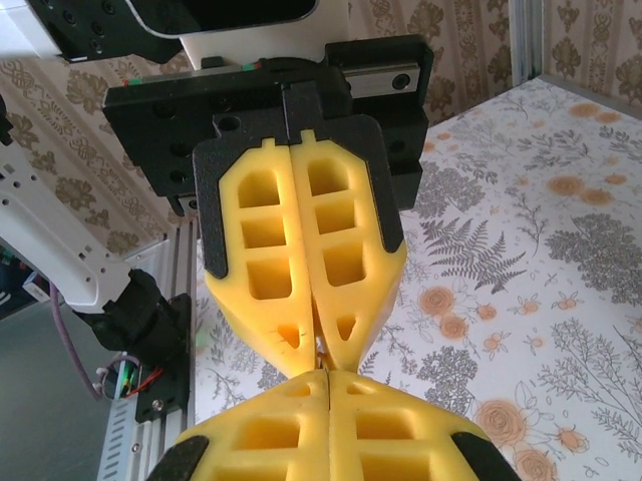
range the point at (465, 140) to the point at (595, 15) (centimeters) = 25.9
the point at (465, 140) distance from lens (centimeters) = 66.1
camera range to the point at (595, 15) (centimeters) = 59.6
depth to the point at (247, 438) (centimeters) = 6.9
distance from camera to the point at (189, 333) (centimeters) = 56.8
depth separation the point at (478, 314) to the point at (448, 160) (centimeters) = 20.8
